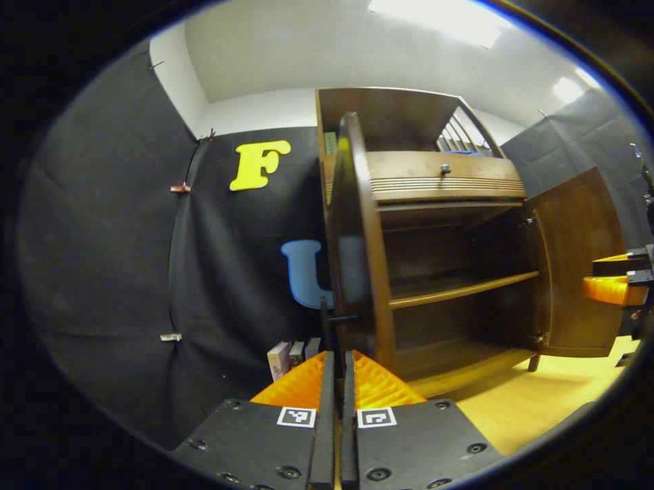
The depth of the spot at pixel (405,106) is 68 centimetres.
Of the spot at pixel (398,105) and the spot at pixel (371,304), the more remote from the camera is the spot at pixel (398,105).
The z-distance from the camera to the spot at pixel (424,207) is 45 centimetres.
